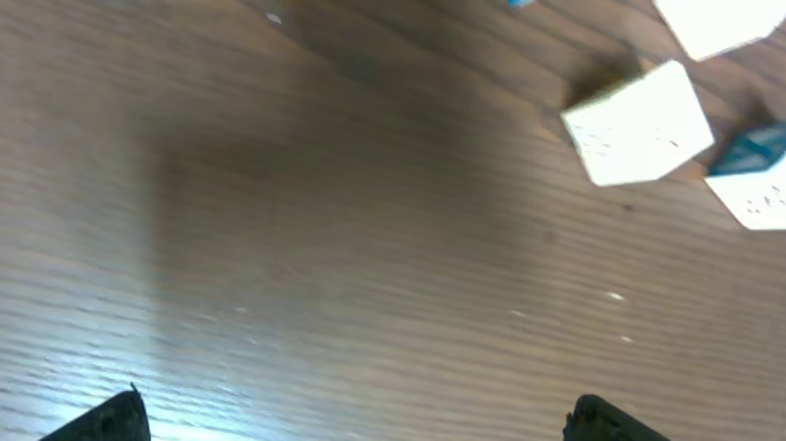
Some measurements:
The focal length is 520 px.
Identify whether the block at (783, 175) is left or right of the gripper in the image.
right
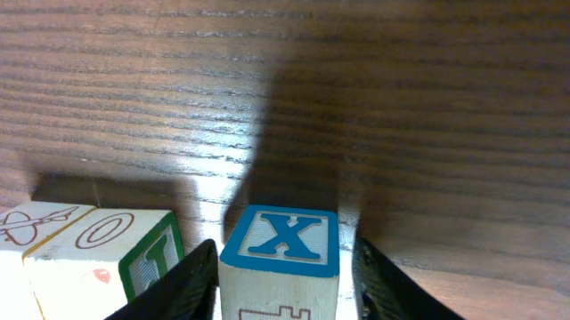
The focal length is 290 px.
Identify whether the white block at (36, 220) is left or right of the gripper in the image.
left
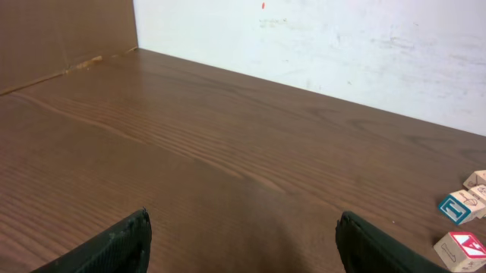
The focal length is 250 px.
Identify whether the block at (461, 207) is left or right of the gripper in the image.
right
